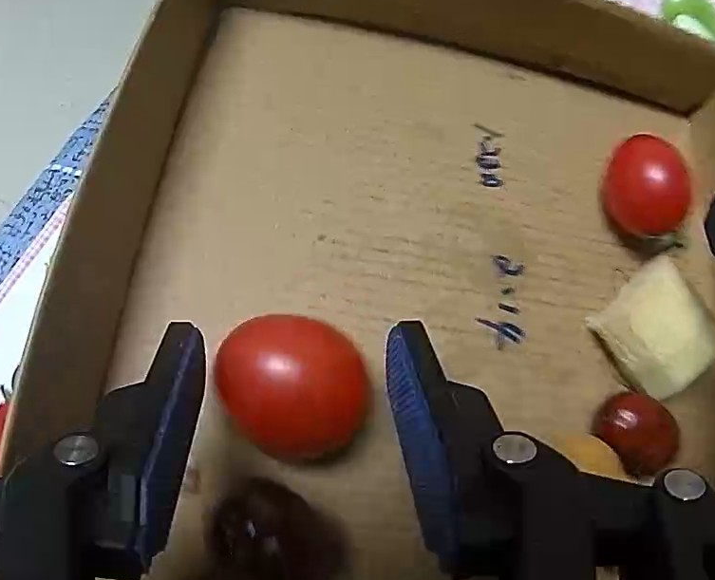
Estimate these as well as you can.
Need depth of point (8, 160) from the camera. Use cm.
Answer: Point (8, 160) sits about 97.5 cm away.
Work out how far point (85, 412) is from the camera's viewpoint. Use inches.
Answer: Maybe 5.2 in.
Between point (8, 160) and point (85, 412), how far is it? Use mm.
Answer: Roughly 1076 mm in a straight line.
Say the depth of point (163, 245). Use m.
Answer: Somewhere near 0.155 m.
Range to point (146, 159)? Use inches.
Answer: Depth: 5.9 in.
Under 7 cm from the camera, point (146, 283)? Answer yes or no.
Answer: no
